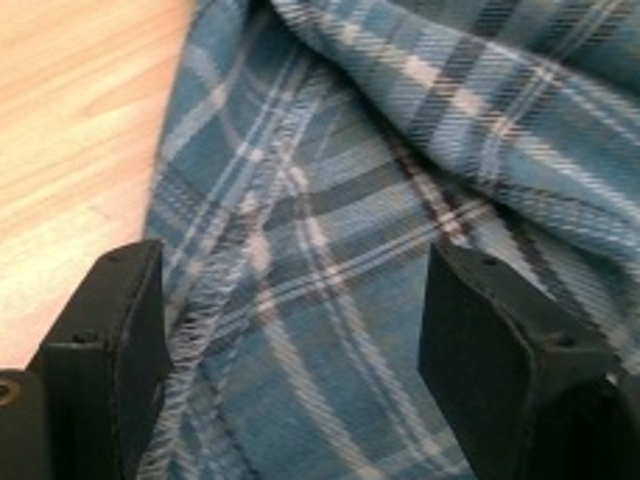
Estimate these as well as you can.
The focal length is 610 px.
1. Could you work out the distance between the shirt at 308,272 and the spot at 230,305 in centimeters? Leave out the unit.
2.0
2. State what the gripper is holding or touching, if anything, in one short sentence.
Nothing is clearly gripped between the jaws, though they are close to the plaid fabric and may be touching it.
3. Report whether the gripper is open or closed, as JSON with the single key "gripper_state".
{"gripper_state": "open"}
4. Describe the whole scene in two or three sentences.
A piece of blue plaid fabric with white and dark stripes lies rumpled on a light wood-grain surface. A frayed seam or edge runs along it, and part of the fabric is folded over at the upper right. Two black gripper jaws reach in from the bottom corners.
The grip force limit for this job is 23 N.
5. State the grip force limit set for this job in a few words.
23 N
